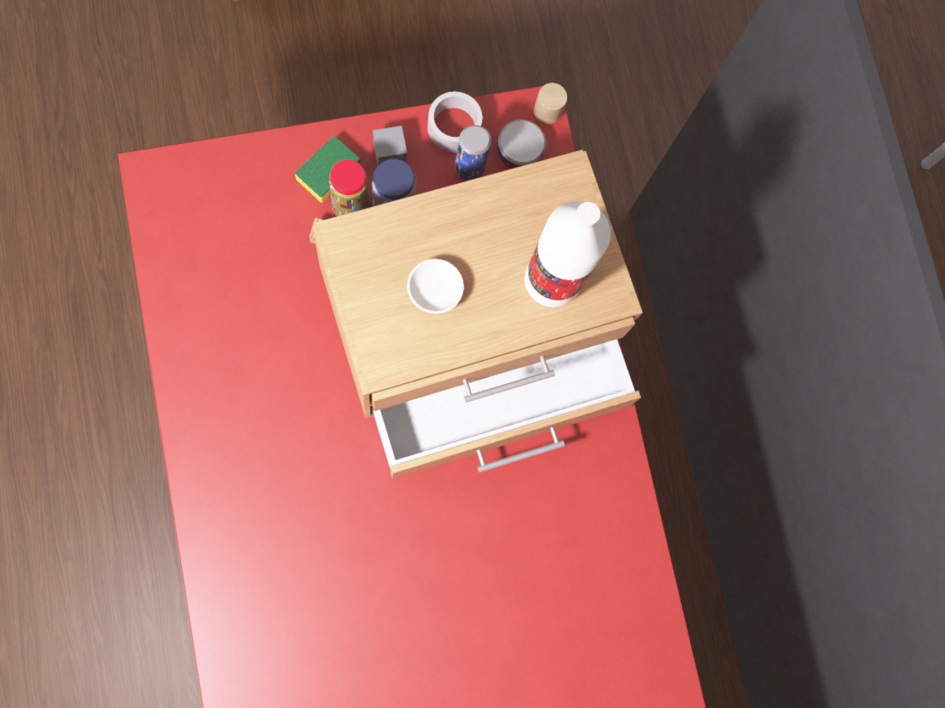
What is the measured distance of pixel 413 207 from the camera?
1775mm

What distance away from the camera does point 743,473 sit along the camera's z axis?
2.494 meters

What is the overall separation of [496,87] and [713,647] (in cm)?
153.2

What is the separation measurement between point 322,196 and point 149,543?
116.6 cm

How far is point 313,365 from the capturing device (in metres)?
1.942

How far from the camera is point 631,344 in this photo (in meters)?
2.927

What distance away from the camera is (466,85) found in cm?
304.1

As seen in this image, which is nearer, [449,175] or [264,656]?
[264,656]

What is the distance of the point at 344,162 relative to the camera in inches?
73.42

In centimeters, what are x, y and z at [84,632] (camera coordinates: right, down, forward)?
(-90.4, 64.9, 268.2)

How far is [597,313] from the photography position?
1763mm

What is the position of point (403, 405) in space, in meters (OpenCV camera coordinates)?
(-0.115, 0.086, 1.928)

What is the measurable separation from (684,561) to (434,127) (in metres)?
1.358

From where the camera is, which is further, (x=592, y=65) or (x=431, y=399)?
(x=592, y=65)

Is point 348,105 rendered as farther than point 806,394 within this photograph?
Yes

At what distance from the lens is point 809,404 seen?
2.065 m

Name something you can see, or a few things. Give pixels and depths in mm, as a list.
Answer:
- can (472, 153): 1902 mm

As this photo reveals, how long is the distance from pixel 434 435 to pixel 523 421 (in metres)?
0.152
